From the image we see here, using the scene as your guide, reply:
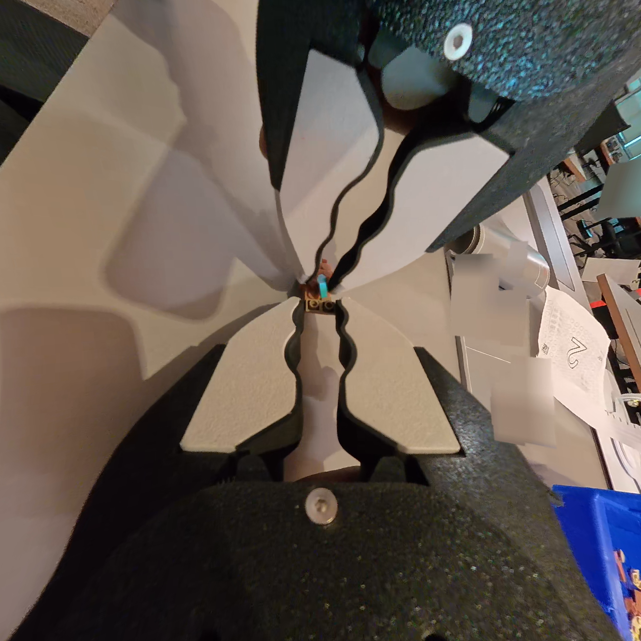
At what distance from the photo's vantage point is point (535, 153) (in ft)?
0.263

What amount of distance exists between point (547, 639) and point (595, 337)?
478mm

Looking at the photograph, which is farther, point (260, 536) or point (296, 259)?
point (296, 259)

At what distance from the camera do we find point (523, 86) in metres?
0.066

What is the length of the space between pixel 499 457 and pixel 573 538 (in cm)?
21.7

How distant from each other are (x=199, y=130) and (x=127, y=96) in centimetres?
3.6

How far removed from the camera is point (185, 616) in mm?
38

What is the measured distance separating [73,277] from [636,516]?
1.354ft

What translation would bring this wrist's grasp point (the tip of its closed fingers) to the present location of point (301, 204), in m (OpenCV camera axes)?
(-0.007, -0.035, -0.042)

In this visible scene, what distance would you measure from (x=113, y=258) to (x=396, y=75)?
0.132m

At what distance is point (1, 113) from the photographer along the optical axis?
17.2 centimetres

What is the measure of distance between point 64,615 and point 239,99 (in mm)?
247

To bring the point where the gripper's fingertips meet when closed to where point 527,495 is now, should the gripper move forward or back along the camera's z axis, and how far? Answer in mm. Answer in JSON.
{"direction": "back", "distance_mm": 89}

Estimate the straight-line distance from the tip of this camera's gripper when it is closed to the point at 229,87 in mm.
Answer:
169

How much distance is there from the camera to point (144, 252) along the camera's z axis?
12.7cm

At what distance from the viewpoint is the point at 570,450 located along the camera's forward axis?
0.978ft

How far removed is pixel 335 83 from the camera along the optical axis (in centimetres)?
7.4

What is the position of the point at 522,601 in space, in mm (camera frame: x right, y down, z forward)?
(30, 41, 40)

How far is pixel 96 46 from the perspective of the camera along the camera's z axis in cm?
14.3

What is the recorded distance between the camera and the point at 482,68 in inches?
2.55

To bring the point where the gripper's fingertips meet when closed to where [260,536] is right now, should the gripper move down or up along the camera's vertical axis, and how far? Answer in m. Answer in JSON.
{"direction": "down", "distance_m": 0.046}

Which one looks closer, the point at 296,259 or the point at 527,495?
the point at 527,495

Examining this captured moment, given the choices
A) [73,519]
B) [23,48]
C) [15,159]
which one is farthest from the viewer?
[23,48]

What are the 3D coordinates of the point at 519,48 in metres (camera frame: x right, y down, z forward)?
(0.045, -0.062, 0.061)

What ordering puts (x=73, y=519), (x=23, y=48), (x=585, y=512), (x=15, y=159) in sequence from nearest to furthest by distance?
1. (x=73, y=519)
2. (x=15, y=159)
3. (x=585, y=512)
4. (x=23, y=48)

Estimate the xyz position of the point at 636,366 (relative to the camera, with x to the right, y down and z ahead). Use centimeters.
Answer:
(136.6, 20.0, 116.1)
